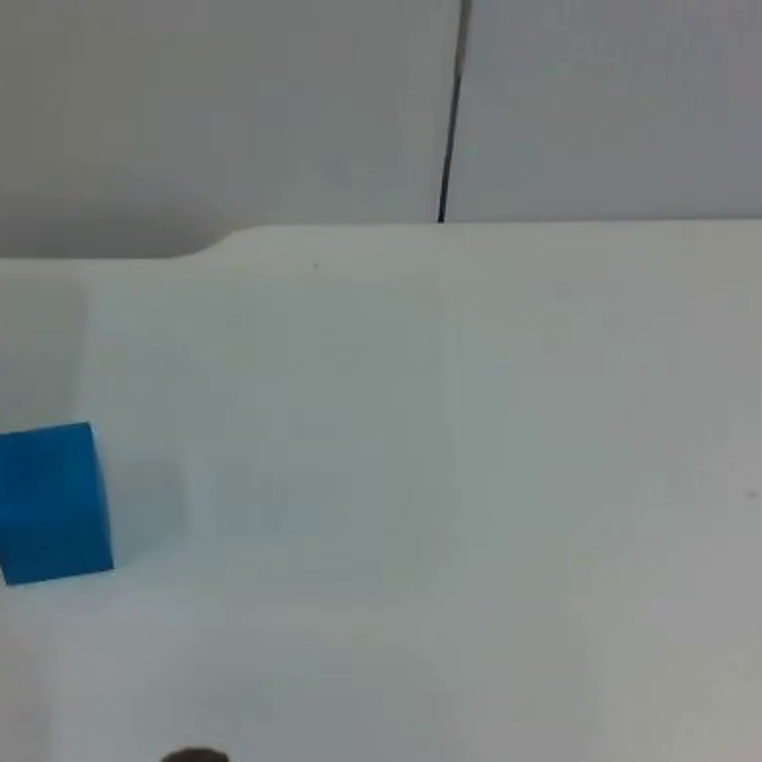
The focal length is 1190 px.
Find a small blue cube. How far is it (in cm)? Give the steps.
Position in the image: (46, 519)
Endpoints: (33, 431), (54, 579)
Span in the image = √((54 − 33)² + (579 − 431)²) = 149 px
Physical span ≈ 6.7 cm
Depth = focal length × physical span / span in the image = 1190 × 6.7 / 149 = 53.5 cm
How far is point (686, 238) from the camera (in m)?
0.682
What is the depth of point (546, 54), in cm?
61.4
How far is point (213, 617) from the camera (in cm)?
53.1
